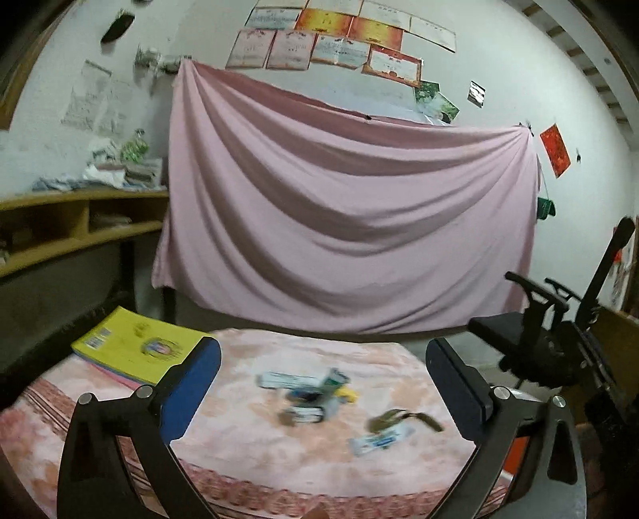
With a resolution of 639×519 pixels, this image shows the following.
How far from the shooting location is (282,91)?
80.4 centimetres

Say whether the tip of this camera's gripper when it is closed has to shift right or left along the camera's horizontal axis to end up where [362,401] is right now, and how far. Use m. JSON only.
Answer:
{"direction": "right", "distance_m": 0.055}

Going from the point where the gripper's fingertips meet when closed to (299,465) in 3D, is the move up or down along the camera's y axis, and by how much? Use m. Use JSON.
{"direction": "down", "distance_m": 0.148}

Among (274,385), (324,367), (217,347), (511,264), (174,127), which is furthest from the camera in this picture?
(511,264)

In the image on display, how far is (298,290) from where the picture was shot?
0.999m

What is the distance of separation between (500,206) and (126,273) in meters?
1.996

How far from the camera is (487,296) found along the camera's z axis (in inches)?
42.96

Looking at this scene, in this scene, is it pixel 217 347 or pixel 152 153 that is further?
pixel 152 153

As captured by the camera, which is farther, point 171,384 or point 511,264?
point 511,264

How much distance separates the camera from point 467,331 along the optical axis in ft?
3.862

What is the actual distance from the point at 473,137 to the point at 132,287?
6.351 feet

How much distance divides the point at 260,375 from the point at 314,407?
89 mm

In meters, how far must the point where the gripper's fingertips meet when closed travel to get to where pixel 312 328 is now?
0.936

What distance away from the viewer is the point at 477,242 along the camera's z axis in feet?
3.304

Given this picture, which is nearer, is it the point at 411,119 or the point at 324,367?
the point at 324,367

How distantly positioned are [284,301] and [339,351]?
684mm

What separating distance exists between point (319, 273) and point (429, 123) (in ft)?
2.892

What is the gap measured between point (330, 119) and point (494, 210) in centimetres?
89.9

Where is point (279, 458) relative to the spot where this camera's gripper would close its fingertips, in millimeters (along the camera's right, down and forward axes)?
(-39, 145, 49)

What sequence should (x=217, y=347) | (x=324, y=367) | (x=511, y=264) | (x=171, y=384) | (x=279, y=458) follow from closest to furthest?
1. (x=171, y=384)
2. (x=217, y=347)
3. (x=279, y=458)
4. (x=324, y=367)
5. (x=511, y=264)

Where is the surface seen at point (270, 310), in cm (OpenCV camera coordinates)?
(-21.2, 17.4, 101.2)

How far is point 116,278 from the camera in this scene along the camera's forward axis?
38.40 inches

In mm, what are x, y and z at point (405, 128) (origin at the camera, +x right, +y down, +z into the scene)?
(360, -601, 878)

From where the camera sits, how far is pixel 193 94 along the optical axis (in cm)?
75.7

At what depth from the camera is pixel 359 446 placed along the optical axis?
20.5 centimetres

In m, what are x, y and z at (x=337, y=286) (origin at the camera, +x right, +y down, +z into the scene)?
(0.070, 0.069, 1.007)

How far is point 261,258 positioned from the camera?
95.8 centimetres
